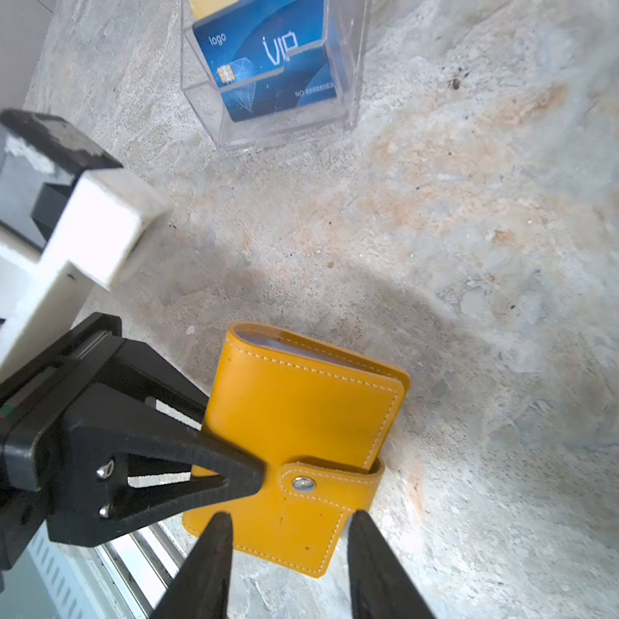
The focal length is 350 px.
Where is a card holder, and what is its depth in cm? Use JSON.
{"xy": [303, 403], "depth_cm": 13.6}
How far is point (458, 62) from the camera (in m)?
0.19
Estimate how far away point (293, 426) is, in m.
0.14
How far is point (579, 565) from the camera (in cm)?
14.2
